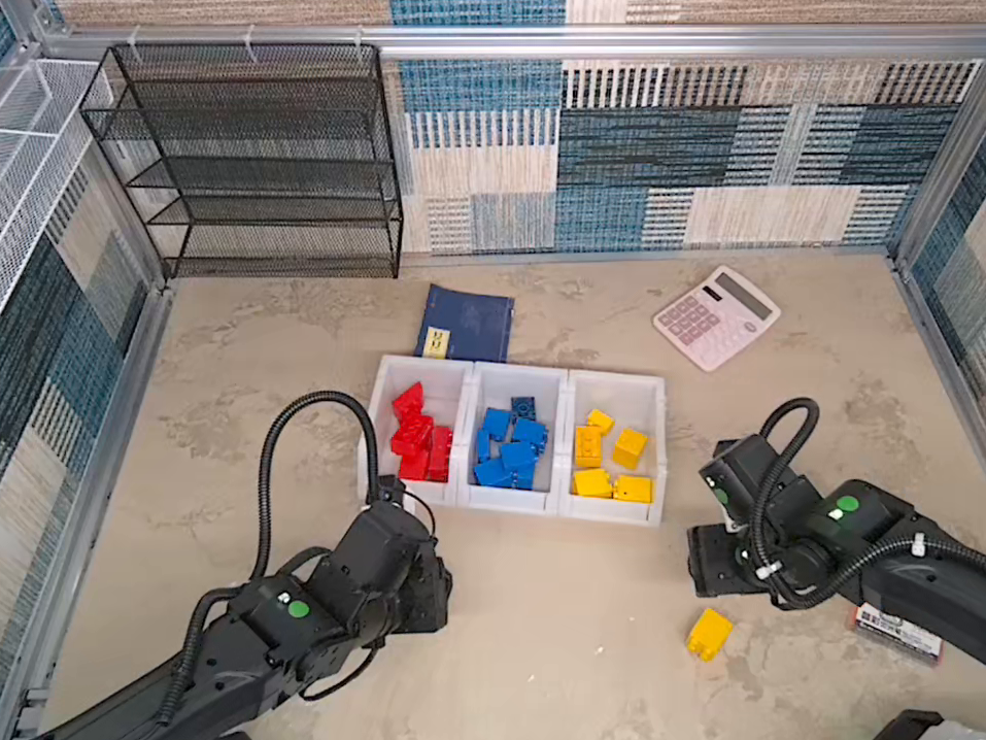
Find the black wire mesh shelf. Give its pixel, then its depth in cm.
(235, 159), 111.8 cm
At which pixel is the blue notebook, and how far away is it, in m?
(454, 324), 1.135 m
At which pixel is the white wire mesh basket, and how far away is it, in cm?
(17, 167), 85.2 cm
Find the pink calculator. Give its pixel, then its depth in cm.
(709, 323), 111.8 cm
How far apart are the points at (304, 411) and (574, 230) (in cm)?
66.0
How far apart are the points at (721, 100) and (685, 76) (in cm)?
6.6
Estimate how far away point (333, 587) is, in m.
0.627
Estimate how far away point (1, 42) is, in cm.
90.8
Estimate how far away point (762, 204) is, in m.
1.206
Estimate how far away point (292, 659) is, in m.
0.556
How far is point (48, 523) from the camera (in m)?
0.966
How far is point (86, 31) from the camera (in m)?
0.944
